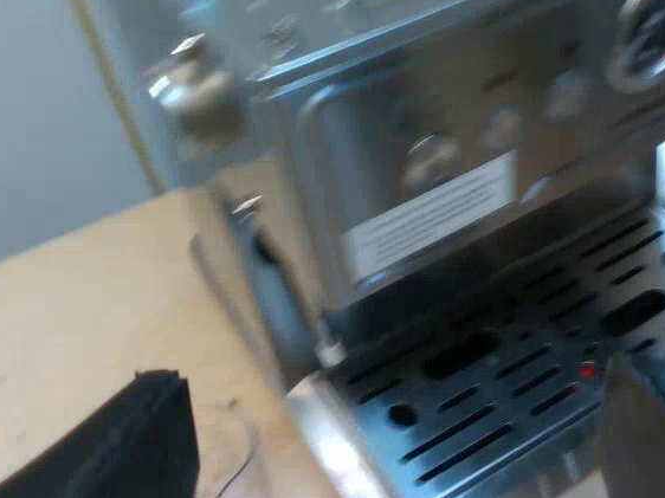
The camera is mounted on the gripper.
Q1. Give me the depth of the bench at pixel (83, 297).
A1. 60.4 cm.

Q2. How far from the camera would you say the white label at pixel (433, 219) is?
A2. 25.9 cm.

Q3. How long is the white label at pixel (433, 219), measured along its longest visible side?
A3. 7.3 cm.

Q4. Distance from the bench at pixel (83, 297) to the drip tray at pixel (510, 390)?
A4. 37.2 cm.

